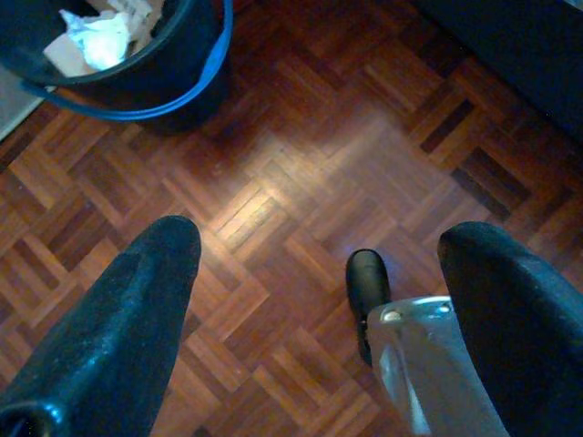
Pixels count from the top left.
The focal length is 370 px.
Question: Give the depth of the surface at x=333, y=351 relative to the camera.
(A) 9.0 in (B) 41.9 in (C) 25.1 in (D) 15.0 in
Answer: C

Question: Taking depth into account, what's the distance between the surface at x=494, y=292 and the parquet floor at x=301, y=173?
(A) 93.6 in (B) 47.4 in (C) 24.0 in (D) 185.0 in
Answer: C

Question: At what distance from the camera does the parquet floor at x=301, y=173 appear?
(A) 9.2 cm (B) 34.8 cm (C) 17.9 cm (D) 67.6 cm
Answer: D

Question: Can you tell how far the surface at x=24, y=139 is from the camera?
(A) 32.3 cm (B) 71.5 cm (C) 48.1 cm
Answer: B

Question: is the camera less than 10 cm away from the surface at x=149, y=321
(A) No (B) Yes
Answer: B

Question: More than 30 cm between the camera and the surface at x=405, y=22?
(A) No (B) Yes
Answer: B

